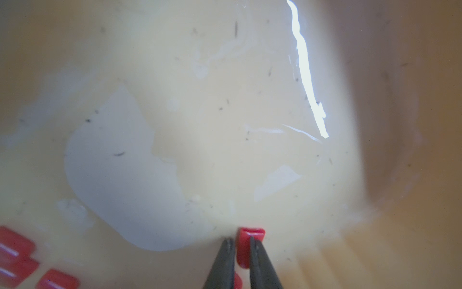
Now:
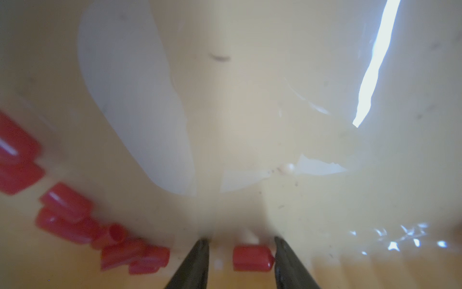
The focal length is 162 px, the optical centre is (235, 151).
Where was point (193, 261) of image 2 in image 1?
on the gripper
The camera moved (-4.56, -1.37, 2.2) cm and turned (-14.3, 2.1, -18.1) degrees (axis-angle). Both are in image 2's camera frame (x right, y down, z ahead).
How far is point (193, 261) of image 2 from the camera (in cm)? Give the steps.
Same point in image 1: it moves with the camera, so can't triangulate
Estimated depth ≈ 7.4 cm
